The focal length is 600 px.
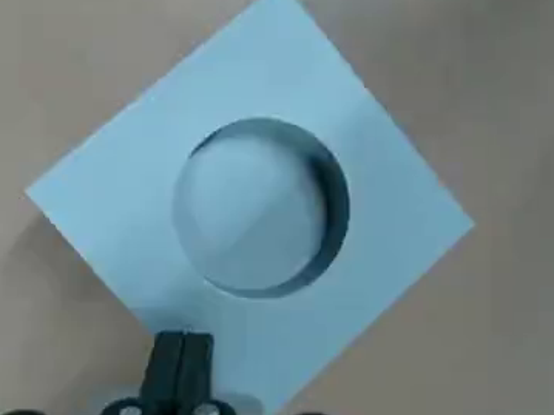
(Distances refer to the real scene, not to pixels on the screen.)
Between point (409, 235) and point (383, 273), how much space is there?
0.013 m

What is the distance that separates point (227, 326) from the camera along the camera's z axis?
16.3 centimetres

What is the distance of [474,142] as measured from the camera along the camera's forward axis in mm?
268

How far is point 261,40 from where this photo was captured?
0.161 metres

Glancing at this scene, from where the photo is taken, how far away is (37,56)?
0.224 metres

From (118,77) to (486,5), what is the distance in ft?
0.534

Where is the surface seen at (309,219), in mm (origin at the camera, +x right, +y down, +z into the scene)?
(9, 3, 180)

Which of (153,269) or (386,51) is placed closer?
(153,269)

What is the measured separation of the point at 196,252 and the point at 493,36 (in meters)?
0.177

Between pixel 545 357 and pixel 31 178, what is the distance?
23.4cm

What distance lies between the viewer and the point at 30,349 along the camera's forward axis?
0.753 ft

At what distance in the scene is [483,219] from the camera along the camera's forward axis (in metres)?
0.271

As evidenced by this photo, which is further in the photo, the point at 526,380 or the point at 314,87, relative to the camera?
the point at 526,380

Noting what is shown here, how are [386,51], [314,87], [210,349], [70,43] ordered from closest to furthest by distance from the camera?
[210,349], [314,87], [70,43], [386,51]

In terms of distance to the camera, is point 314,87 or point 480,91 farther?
point 480,91

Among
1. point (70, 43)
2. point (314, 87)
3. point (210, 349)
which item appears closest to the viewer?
point (210, 349)

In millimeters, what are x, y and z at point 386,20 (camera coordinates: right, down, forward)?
(46, -80, 256)

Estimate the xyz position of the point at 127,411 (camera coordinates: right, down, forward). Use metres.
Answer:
(-0.028, 0.037, 0.110)

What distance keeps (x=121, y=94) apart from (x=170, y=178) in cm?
9.0

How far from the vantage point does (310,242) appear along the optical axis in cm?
18.0

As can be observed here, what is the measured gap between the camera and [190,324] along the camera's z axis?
6.34 inches

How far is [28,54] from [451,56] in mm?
177

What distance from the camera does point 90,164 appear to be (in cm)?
15.1
